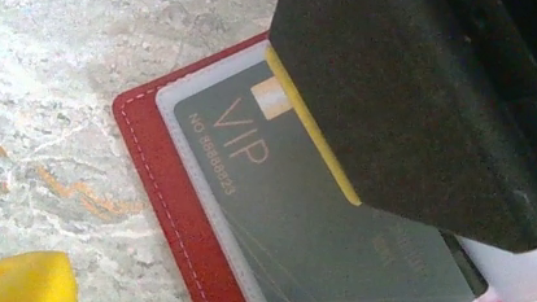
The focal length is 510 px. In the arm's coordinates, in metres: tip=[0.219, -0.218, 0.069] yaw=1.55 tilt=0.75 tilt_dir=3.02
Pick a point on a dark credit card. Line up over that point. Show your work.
Dark credit card: pixel (356, 280)
Where the gripper would land: (311, 271)
Gap right in the image ≈ 0.012 m
Gap up in the image ≈ -0.002 m
Image right, in the arm's axes = (cos(yaw), sin(yaw)) = (cos(1.55), sin(1.55)) = (0.021, 1.000)
Image up, in the arm's axes = (-sin(yaw), cos(yaw)) = (-1.000, 0.021)
Move = gap right × image right + gap up × image up = 0.012 × (0.021, 1.000) + (-0.002) × (-1.000, 0.021) = (0.002, 0.012) m
Target = tip + move = (0.219, -0.218) + (0.002, 0.012) = (0.221, -0.206) m
Distance to move = √(0.002² + 0.012²) = 0.012 m
Lined up before moving (within 0.02 m)? 0.012 < 0.02, so yes
